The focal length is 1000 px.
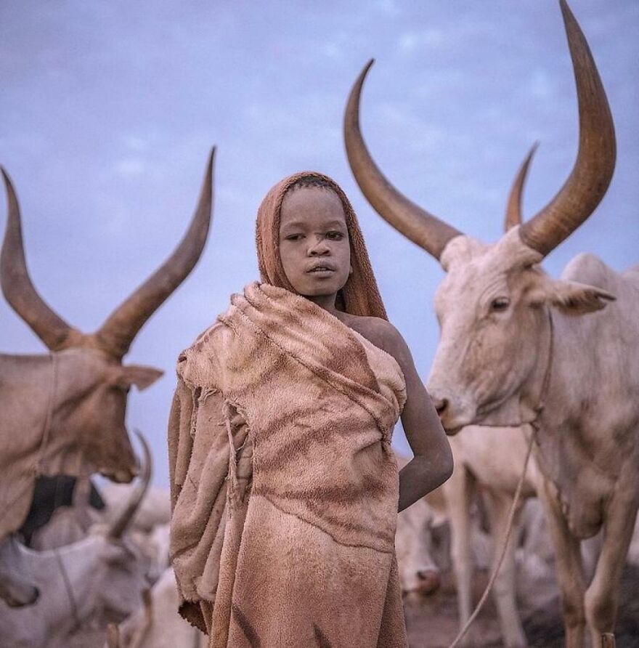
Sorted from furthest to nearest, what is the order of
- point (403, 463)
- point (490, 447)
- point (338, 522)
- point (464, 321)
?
point (490, 447) > point (403, 463) > point (464, 321) > point (338, 522)

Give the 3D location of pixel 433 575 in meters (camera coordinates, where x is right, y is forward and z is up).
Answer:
(0.57, 4.96, -1.25)

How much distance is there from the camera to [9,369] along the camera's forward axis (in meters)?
4.98

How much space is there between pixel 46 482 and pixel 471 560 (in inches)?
167

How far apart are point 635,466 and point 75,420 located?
2.67 metres

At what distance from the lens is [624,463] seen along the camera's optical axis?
402 centimetres

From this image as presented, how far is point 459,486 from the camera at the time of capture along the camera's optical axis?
651 centimetres

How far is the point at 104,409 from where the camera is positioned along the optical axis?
502 cm

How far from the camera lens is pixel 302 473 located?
1921mm

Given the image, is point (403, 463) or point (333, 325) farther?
point (403, 463)

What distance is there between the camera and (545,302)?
13.2 feet

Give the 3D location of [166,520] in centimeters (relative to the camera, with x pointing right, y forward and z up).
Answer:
(-216, 1410, -278)

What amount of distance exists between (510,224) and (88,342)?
92.4 inches

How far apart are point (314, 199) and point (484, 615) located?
640 cm

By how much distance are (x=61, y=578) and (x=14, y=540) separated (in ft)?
2.41

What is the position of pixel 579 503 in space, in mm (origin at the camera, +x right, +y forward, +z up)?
(1068, 4105, -739)

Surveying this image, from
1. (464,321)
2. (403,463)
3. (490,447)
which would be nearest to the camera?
(464,321)

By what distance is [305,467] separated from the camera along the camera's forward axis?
1.92 meters

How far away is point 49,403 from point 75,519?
4.45 metres

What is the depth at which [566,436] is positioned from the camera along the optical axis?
4121 mm

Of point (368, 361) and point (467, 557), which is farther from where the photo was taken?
point (467, 557)

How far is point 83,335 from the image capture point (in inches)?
208

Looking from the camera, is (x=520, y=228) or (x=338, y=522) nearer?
(x=338, y=522)
